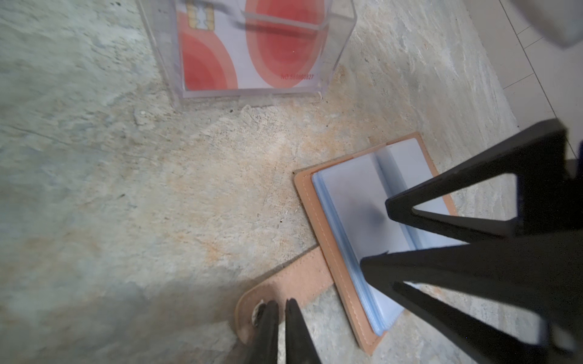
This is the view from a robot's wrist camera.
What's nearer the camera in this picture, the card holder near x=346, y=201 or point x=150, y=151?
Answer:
point x=150, y=151
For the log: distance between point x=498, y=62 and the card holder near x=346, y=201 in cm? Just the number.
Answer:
67.8
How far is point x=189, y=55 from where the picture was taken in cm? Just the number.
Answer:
9.0
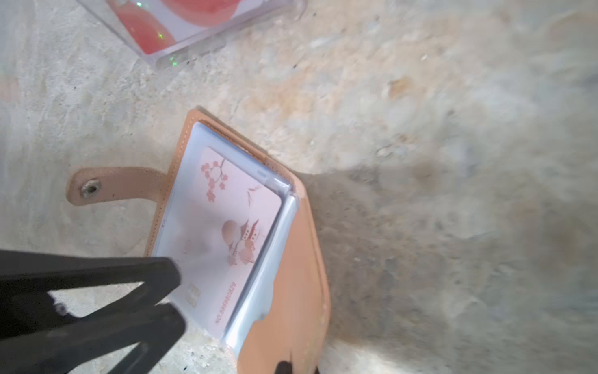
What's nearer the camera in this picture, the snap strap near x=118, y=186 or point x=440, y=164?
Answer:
point x=440, y=164
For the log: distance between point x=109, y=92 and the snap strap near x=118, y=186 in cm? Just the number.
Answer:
8.9
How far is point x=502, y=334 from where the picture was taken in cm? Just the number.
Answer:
9.8
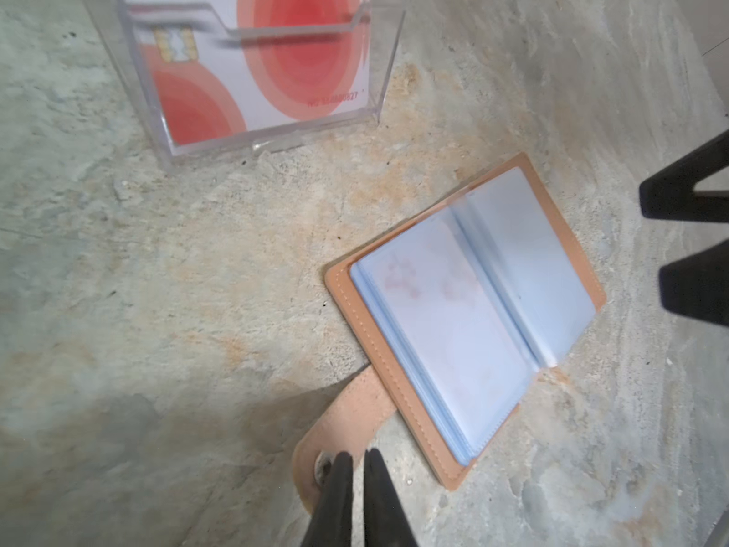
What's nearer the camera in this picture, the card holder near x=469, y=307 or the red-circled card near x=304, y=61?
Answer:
red-circled card
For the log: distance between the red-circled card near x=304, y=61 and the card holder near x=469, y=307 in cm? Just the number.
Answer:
11.9
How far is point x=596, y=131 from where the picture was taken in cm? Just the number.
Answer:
25.7
